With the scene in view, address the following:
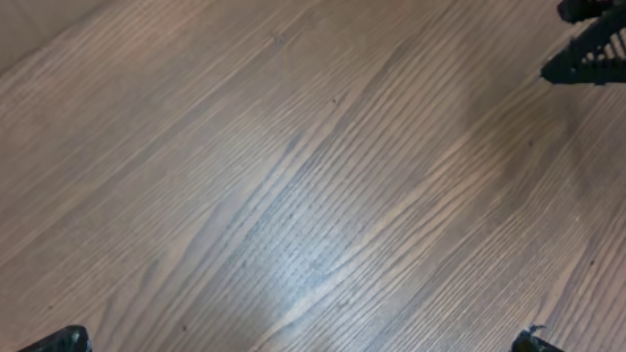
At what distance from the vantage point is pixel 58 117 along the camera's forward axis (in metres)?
0.429

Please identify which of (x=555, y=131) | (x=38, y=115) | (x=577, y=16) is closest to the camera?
(x=577, y=16)

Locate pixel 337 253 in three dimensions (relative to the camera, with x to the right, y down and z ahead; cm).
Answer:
(2.3, 7.5, 40.8)

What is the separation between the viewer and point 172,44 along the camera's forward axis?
0.466 meters

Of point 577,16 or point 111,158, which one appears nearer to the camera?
point 577,16

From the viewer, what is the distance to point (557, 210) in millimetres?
442

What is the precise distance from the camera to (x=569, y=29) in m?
0.516

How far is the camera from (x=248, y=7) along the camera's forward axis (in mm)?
489

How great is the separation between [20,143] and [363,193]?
34.2 centimetres

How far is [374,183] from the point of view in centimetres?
43.4

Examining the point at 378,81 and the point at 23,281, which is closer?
the point at 23,281

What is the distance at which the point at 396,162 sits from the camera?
1.454 ft

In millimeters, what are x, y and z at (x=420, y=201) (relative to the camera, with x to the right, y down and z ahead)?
(108, 26, 432)

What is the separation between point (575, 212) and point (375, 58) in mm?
265

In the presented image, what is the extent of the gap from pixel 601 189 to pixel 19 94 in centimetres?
61.1

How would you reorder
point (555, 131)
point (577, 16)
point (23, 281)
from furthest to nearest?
point (555, 131) > point (23, 281) > point (577, 16)

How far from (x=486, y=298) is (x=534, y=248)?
74 millimetres

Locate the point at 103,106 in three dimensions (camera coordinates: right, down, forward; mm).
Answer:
(-213, -71, 437)

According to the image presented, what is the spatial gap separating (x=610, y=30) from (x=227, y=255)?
33.2cm

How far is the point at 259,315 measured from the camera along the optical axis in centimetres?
38.4

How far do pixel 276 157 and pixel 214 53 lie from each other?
0.136 metres

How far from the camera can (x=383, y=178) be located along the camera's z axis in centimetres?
43.7
